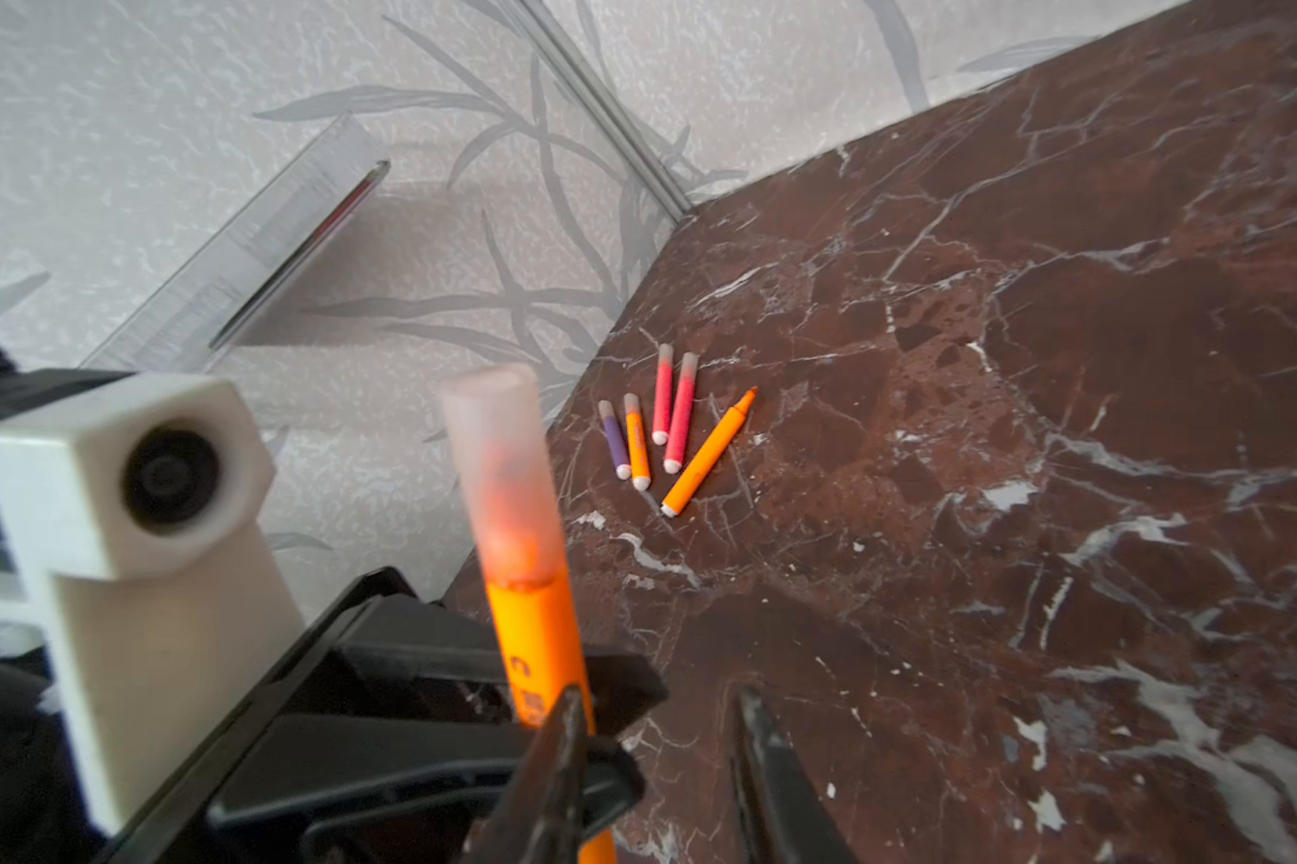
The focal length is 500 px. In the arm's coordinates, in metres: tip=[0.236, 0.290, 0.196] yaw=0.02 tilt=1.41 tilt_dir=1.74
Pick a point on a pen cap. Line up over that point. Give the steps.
Pen cap: pixel (489, 398)
Going straight down, the gripper lands: below the picture
Gap right in the picture ≈ 0.016 m
Gap up in the picture ≈ 0.022 m
Picture right, in the arm's axes = (cos(yaw), sin(yaw)) = (cos(0.02), sin(0.02)) = (1.000, 0.020)
Picture up, in the arm's axes = (-sin(yaw), cos(yaw)) = (-0.020, 1.000)
Move = gap right × picture right + gap up × picture up = 0.016 × (1.000, 0.020) + 0.022 × (-0.020, 1.000) = (0.016, 0.022) m
Goal = tip + move = (0.236, 0.290) + (0.016, 0.022) = (0.252, 0.312) m
Length of the move = √(0.016² + 0.022²) = 0.027 m
Lined up already (within 0.02 m)? 0.027 ≥ 0.02, so no
